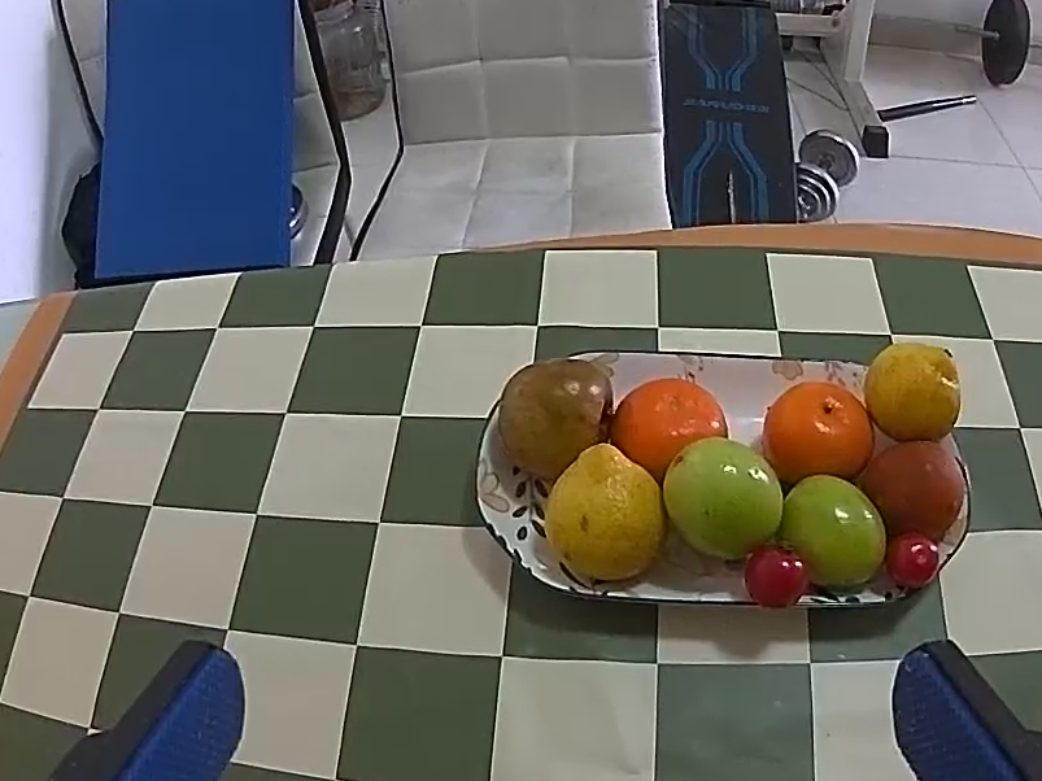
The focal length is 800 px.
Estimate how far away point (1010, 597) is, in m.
0.40
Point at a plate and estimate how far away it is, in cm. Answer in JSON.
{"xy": [741, 379], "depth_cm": 47.0}
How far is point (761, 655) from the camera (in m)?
0.39
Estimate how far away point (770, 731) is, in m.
0.37
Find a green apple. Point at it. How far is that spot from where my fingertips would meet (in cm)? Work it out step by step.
Where the fingertips would meet: at (561, 621), depth ≈ 13.1 cm
Green apple: at (720, 484), depth ≈ 36.7 cm
Ahead = object depth - fingertip depth = 36.7 - 13.1 = 23.6 cm
Right of the fingertips ≈ 7.4 cm
Down from the fingertips ≈ -0.2 cm
Straight-line distance = √(ahead² + right² + down²) = √(23.6² + 7.4² + (-0.2)²) = 24.7 cm
